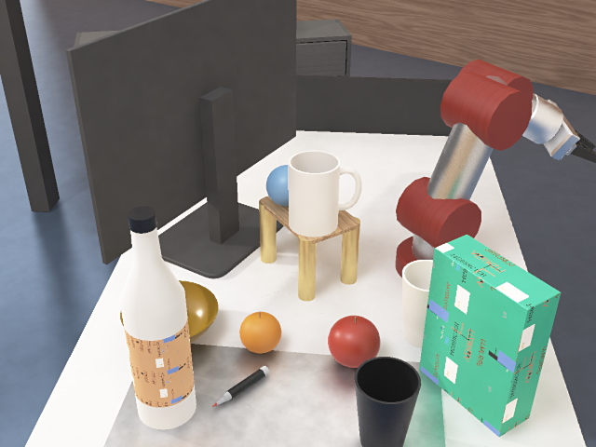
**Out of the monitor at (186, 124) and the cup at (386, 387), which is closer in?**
The cup

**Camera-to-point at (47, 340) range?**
Around 195 centimetres

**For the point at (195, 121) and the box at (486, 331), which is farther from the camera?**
The point at (195, 121)

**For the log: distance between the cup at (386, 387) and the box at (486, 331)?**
Around 14 centimetres

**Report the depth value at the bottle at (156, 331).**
Around 82 centimetres

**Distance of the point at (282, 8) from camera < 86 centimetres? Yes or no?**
No

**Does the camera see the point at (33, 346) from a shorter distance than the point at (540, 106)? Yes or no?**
No

